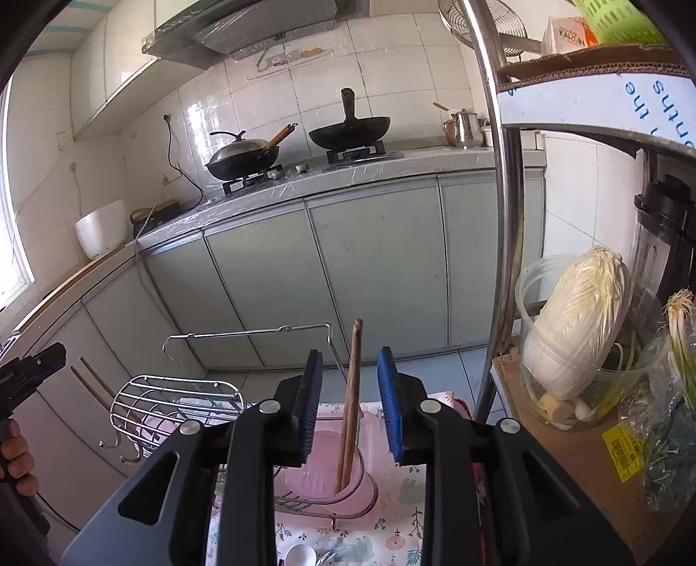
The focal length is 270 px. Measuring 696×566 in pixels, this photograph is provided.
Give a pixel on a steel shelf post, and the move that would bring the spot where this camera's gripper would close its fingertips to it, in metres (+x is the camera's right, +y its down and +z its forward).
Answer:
(500, 209), offset (0.196, -0.138, 0.172)

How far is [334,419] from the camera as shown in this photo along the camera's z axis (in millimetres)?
357

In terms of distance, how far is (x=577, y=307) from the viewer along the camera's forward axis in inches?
8.92

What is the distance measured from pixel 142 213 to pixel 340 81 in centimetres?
118.0

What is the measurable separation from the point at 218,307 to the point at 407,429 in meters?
1.083

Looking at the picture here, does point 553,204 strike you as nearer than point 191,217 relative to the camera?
Yes

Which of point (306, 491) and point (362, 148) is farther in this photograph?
point (362, 148)

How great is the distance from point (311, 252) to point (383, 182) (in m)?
0.319

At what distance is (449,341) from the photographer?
1.015 meters

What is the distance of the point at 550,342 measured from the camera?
23.2cm

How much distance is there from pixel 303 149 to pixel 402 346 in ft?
3.398

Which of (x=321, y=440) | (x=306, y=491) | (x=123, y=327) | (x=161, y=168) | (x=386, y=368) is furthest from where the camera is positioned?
(x=161, y=168)

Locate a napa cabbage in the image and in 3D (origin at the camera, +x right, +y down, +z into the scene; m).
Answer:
(573,322), at (0.252, 0.040, 0.221)

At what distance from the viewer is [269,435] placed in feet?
0.225

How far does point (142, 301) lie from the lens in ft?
2.922

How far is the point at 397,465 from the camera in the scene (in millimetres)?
299

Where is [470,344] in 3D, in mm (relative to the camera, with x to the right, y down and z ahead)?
(506, 240, 1025)

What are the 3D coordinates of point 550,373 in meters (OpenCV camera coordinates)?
(0.226, 0.097, 0.227)

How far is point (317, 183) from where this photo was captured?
2.399 ft

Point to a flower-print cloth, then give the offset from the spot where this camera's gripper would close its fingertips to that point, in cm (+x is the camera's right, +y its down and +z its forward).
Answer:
(391,513), offset (5.1, 24.2, 11.1)
